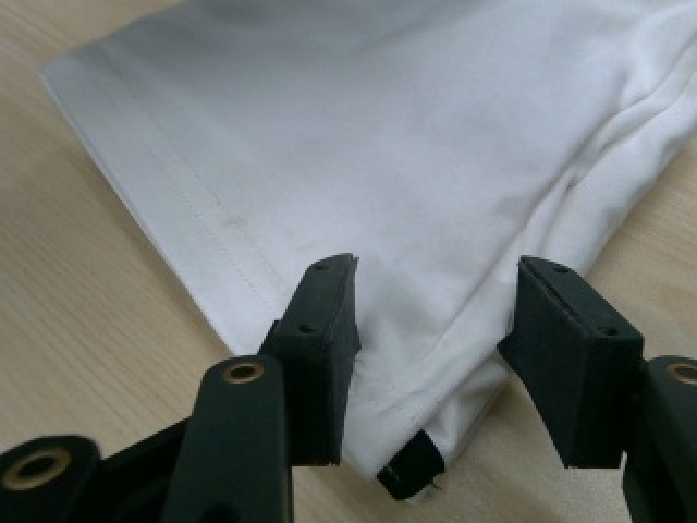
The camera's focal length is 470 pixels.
Prompt: To pick up the small dark tag at (408, 476), how wide is it across?
Response: 1.3cm

Prompt: which one is more distant the cloth at (399, 131) or the small dark tag at (408, 476)
Response: the cloth

Prompt: How far is the small dark tag at (408, 476) from the cloth at (399, 131)?
Response: 10.1cm

